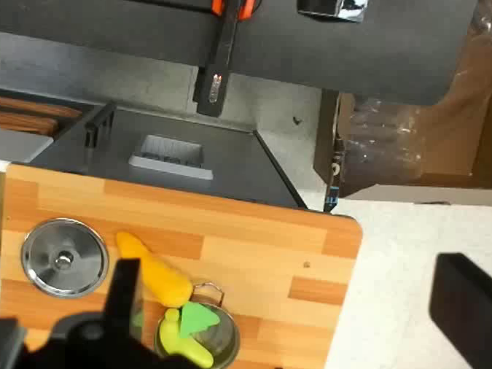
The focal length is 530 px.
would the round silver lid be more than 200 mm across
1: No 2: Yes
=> 1
